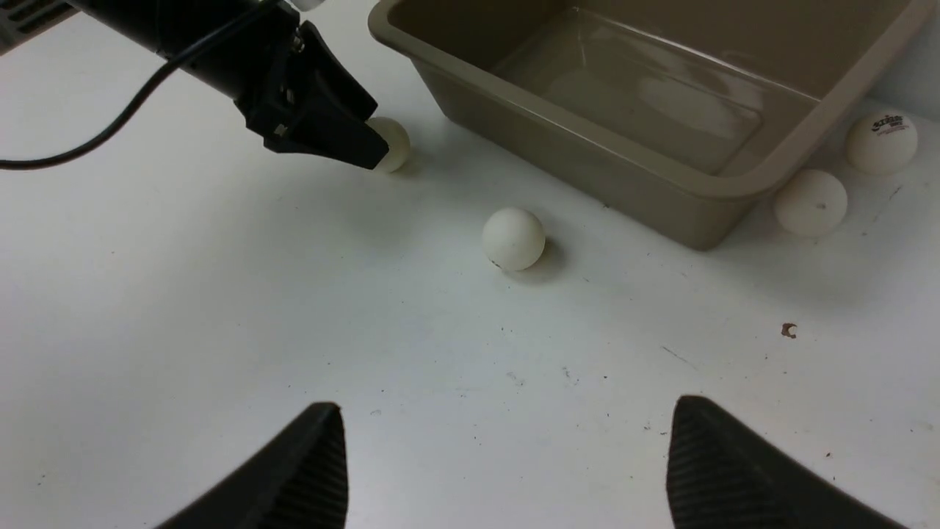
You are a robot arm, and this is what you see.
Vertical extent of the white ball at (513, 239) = 4 cm
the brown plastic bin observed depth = 50 cm
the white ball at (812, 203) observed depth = 39 cm
